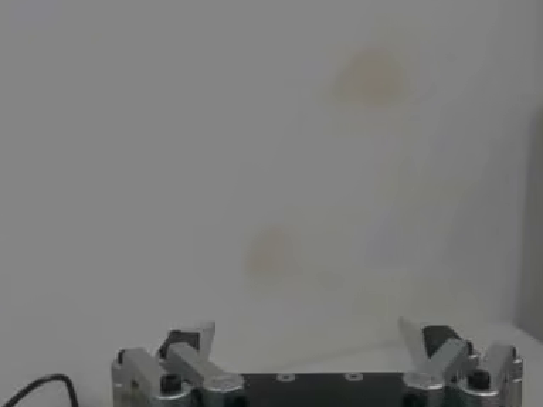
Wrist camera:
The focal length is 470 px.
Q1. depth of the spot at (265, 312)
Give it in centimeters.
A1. 55.8 cm.

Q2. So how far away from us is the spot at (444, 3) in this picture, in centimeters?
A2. 54.8 cm.

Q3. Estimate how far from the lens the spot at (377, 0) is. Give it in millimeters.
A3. 541 mm.

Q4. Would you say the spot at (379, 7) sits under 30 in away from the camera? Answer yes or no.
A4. Yes.

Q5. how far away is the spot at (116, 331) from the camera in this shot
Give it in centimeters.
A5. 54.2 cm.

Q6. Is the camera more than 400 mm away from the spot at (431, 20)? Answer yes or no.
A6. Yes.

